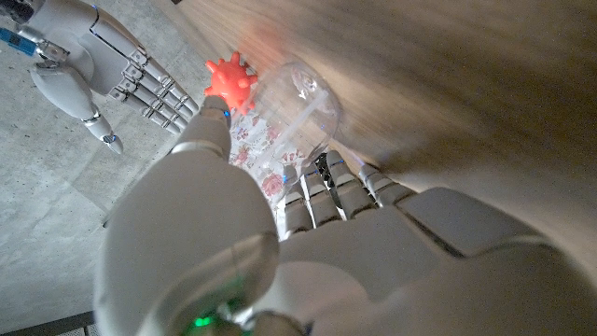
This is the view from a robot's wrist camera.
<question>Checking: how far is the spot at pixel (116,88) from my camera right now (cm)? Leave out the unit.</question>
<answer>29</answer>
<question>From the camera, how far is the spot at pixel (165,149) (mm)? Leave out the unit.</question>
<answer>983</answer>
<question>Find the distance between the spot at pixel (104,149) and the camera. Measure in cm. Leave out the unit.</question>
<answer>82</answer>
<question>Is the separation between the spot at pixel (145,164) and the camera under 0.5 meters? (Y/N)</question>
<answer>N.</answer>
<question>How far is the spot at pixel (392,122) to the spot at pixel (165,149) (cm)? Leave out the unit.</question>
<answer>110</answer>
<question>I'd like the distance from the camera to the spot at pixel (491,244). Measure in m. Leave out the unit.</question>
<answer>0.05</answer>
